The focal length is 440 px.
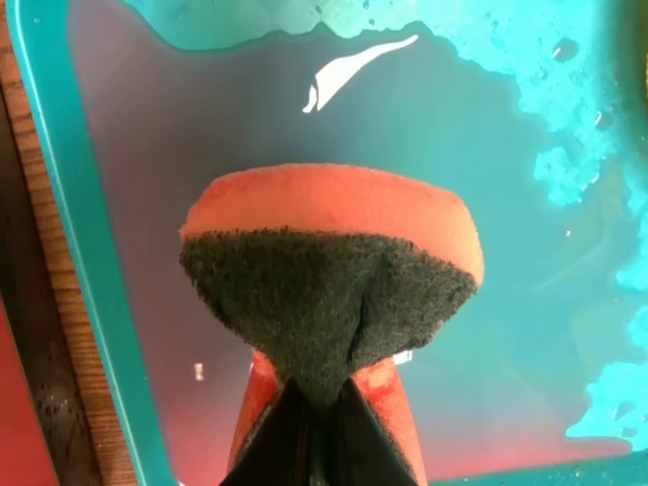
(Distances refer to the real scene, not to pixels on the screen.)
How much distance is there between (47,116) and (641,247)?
267 mm

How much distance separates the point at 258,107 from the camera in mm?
176

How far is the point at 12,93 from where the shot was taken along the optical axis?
165 mm

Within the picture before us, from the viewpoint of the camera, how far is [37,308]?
0.178 meters

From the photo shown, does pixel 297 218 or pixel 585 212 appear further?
pixel 585 212

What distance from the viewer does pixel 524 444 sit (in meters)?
0.251

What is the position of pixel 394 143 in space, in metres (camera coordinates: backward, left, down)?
(-0.186, -0.030, -0.042)

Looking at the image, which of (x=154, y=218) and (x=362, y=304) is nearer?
(x=362, y=304)

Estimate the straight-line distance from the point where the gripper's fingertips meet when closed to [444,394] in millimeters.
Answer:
160

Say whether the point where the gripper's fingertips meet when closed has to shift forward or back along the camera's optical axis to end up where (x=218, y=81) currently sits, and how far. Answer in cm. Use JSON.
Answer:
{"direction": "forward", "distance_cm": 7.7}

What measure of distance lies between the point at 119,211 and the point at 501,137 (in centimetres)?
16.6

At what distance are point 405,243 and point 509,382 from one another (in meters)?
0.191

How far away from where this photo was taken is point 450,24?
172 mm

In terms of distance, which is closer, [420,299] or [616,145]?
[420,299]

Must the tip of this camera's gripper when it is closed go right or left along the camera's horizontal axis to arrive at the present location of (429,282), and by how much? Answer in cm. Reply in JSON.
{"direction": "right", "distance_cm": 2.2}

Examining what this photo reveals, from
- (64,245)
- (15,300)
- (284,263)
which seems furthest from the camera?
(64,245)

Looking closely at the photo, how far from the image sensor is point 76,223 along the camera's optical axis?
173 millimetres

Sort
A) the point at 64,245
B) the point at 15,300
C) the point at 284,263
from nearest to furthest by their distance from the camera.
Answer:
the point at 284,263, the point at 15,300, the point at 64,245

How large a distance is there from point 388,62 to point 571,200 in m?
0.106

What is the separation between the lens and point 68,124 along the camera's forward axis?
165 millimetres

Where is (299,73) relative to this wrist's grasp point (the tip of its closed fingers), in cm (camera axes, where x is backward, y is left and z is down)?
(-7.8, 0.8, -10.1)

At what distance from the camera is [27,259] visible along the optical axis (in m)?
0.174

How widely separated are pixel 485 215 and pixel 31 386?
0.664ft

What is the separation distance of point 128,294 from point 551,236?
19.8 centimetres

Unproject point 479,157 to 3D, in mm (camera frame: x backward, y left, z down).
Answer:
(-191, -68, -37)

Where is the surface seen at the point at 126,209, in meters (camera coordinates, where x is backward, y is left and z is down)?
(-0.185, 0.084, -0.014)

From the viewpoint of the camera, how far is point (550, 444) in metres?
0.252
